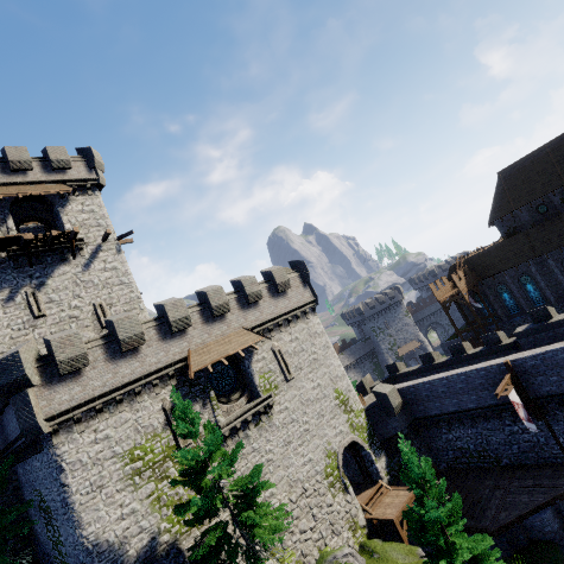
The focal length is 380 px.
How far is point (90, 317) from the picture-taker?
2645cm

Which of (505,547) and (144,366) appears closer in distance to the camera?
(144,366)

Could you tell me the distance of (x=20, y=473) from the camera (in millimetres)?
25888

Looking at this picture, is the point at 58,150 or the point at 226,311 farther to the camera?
the point at 58,150

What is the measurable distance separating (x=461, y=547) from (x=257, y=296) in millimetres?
17625

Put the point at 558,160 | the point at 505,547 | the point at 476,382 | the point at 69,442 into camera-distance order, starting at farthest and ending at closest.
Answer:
1. the point at 558,160
2. the point at 476,382
3. the point at 505,547
4. the point at 69,442

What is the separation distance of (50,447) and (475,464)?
2795 cm

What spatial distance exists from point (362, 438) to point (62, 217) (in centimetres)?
2732

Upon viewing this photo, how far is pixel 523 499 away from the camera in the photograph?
23921 mm

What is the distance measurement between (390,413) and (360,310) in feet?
164

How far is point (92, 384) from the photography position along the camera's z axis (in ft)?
65.0

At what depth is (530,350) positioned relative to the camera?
24.9m

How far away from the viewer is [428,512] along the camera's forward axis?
19.7 metres

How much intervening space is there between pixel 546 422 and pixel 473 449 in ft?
19.8

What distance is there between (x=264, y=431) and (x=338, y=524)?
7.24m

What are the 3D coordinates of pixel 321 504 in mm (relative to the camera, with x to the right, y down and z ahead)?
(2451, 13626, 24976)

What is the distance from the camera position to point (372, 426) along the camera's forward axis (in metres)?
30.6

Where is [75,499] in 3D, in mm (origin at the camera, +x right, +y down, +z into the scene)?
(-9227, 9609, 18225)

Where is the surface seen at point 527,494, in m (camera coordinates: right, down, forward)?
(14.91, 12.75, 24.08)

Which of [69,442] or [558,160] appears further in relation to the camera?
[558,160]

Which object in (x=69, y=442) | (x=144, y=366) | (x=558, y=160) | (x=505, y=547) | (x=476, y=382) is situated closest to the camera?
(x=69, y=442)

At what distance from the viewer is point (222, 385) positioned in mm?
25268

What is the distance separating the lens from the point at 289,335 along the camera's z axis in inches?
1140
